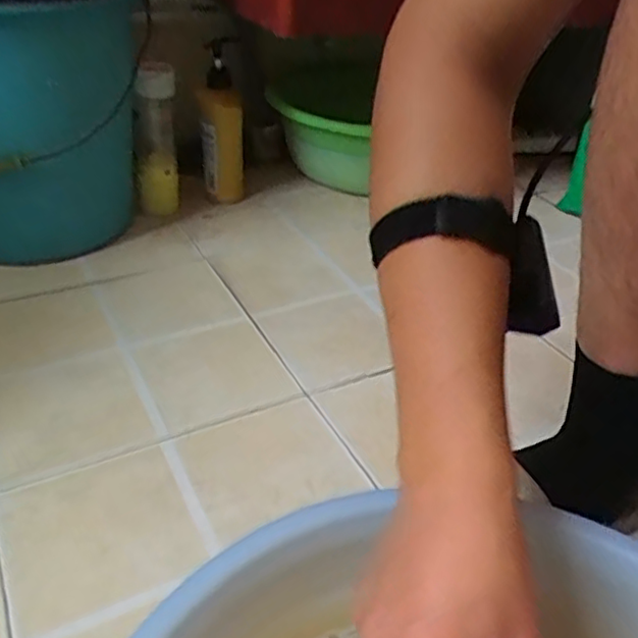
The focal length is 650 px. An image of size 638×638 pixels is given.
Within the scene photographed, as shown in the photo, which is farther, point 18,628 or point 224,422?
point 224,422

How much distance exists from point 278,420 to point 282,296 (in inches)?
8.81

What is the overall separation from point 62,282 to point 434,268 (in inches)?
23.54

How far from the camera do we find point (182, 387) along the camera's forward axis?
657 millimetres

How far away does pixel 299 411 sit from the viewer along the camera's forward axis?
2.085 ft

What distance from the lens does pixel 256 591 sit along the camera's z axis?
351 mm

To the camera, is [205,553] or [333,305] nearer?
[205,553]

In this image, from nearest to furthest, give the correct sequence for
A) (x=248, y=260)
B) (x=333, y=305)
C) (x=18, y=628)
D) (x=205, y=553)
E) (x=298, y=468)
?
(x=18, y=628), (x=205, y=553), (x=298, y=468), (x=333, y=305), (x=248, y=260)

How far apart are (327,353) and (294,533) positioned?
35.6cm

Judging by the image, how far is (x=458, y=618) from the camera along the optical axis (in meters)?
0.276

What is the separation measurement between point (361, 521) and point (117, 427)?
31.3cm

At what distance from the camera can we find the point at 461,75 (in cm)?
34.2

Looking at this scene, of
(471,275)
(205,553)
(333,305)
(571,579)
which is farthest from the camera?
(333,305)

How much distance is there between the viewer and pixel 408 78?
35.3 centimetres

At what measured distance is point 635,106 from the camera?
311 mm

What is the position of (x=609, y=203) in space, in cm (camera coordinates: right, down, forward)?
(15.9, -6.3, 35.3)

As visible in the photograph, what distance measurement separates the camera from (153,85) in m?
0.829

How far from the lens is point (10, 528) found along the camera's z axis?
1.689ft

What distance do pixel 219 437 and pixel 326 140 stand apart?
0.499 meters

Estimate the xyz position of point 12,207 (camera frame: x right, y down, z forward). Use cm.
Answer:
(-40.2, -14.6, 85.1)

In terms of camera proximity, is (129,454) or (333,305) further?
(333,305)

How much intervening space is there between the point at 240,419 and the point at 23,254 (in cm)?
56.9

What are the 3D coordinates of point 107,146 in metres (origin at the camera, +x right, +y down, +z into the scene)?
(-0.272, -0.222, 0.833)
